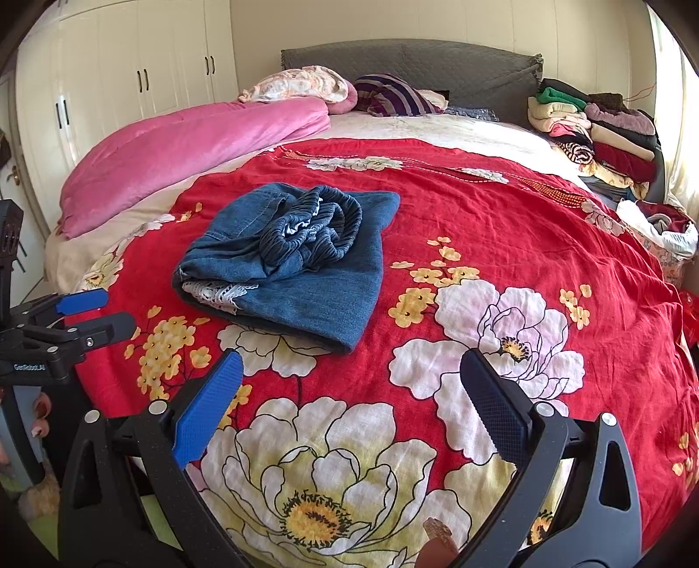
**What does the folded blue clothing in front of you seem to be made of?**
Denim

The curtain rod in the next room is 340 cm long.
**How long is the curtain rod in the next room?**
340 cm

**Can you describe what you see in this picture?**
A folded blue garment lies on a bed with a red floral cover, with a gripper in front, white cabinets on the left and a pile of folded fabrics on the right.

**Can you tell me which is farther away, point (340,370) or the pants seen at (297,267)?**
That's the pants seen at (297,267).

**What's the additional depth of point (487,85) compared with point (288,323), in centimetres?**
117 cm behind.

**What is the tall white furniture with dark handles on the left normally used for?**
Storing clothes and other belongings

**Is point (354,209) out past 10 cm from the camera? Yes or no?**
yes

